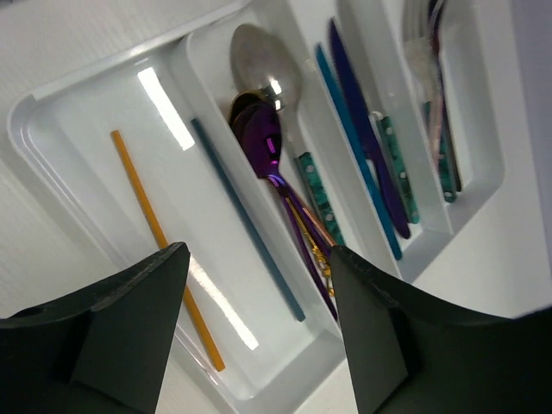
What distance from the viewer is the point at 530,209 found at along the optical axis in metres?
0.473

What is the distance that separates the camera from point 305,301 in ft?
0.948

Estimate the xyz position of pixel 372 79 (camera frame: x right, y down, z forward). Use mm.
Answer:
(84, -112, 284)

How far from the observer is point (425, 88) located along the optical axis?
1.024ft

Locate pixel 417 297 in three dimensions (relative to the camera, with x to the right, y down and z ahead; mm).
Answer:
(37, 22, 85)

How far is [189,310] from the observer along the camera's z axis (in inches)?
9.40

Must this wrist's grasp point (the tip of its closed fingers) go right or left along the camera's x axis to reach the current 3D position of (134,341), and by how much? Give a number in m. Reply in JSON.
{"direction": "left", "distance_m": 0.033}

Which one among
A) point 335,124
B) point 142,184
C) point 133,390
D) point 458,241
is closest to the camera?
point 133,390

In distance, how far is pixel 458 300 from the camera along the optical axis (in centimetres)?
41.7

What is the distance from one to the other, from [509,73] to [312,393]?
41.5cm

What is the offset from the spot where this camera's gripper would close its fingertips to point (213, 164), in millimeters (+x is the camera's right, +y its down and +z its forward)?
(-35, -50, 83)

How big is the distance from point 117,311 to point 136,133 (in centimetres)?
14.9

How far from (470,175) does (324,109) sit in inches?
9.28

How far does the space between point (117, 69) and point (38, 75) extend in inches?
1.56

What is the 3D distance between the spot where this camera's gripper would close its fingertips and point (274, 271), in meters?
0.125

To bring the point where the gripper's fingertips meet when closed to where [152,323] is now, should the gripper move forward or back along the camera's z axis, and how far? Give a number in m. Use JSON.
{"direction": "back", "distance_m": 0.042}

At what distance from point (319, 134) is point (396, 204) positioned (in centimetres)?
11.2

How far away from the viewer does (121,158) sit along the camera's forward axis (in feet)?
0.664

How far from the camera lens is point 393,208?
32.0 centimetres

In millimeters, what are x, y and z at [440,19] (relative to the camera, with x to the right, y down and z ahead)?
(153, -176, 303)

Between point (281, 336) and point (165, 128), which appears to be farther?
point (281, 336)

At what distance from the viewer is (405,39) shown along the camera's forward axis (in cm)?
29.5

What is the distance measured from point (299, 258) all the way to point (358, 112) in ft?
0.436

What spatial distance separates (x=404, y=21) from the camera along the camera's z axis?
0.292 metres

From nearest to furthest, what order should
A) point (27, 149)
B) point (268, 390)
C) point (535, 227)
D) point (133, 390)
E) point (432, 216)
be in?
point (133, 390) < point (27, 149) < point (268, 390) < point (432, 216) < point (535, 227)

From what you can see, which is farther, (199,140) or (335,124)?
(335,124)
